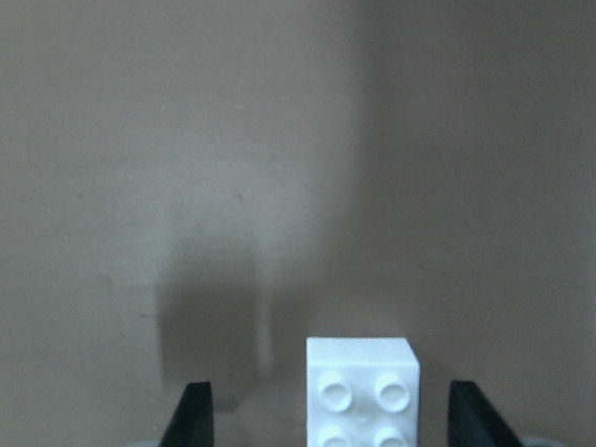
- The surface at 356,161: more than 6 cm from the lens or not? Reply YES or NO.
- YES
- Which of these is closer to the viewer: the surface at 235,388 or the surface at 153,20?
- the surface at 153,20
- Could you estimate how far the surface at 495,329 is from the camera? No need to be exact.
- 15 cm
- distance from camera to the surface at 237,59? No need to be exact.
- 14 cm
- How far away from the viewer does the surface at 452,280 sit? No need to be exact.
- 15 cm
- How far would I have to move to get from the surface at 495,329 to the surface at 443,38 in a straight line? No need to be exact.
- 9 cm
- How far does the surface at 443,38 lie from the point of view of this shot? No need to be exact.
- 14 cm
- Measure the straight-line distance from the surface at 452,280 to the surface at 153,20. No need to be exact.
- 12 cm
